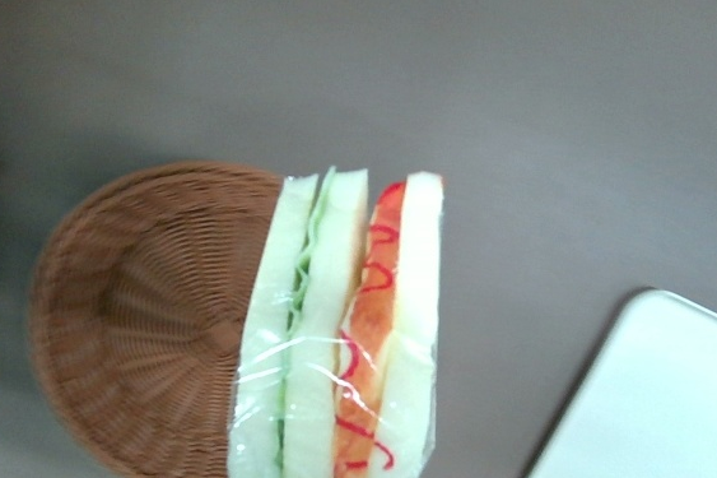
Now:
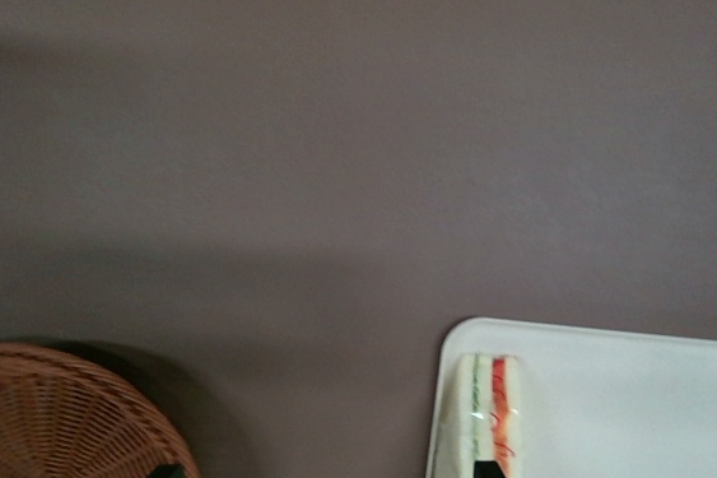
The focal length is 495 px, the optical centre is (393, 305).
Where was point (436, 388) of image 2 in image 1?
[600, 340]
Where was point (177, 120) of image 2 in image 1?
[475, 10]
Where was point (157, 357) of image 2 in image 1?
hidden
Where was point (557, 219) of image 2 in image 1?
out of view
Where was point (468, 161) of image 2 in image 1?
[714, 147]
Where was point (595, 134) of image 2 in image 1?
out of view
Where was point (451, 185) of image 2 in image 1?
[690, 164]
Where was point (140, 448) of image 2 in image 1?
hidden
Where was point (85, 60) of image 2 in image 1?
out of view
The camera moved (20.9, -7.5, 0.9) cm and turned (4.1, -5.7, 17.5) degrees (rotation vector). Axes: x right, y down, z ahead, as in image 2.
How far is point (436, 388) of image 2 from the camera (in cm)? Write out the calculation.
Same point in image 1: (600, 340)
Lens distortion: small
Corrected for the turn = (600, 340) rotated by (-4.1, 5.7, -17.5) degrees = (667, 303)
Disparity in x = 667 - 436 = 231 px
Pixels from centre = 667 - 393 = 274 px
Depth = (focal length · move right - pixels from centre · move ahead) / disparity = (495 · 20.9 - 274 · 0.9) / 231 = (10345.5 - 246.6) / 231 = 10098.9 / 231 = 43.7 cm
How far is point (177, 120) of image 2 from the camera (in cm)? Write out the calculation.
Same point in image 1: (475, 10)
Lens distortion: small
Corrected for the turn = (475, 10) rotated by (-4.1, 5.7, -17.5) degrees = (436, 35)
Disparity in x = 436 - 177 = 259 px
Pixels from centre = 436 - 393 = 43 px
Depth = (focal length · move right - pixels from centre · move ahead) / disparity = (495 · 20.9 - 43 · 0.9) / 259 = (10345.5 - 38.7) / 259 = 10306.8 / 259 = 39.8 cm
